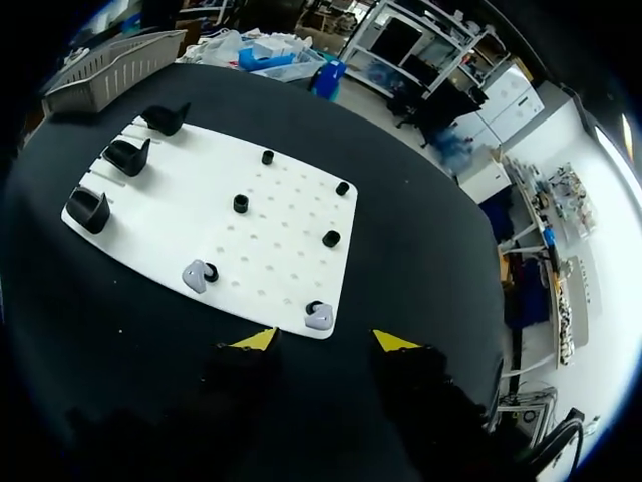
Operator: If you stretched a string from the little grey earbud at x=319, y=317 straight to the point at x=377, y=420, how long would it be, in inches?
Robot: ~5 inches.
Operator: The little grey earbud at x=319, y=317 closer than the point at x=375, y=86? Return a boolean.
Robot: True
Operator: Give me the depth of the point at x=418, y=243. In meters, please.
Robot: ~0.25 meters.
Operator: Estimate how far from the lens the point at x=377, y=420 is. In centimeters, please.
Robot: ~15 centimeters.
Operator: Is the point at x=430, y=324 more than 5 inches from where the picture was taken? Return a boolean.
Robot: True
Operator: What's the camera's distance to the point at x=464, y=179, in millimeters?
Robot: ~2010 millimeters.
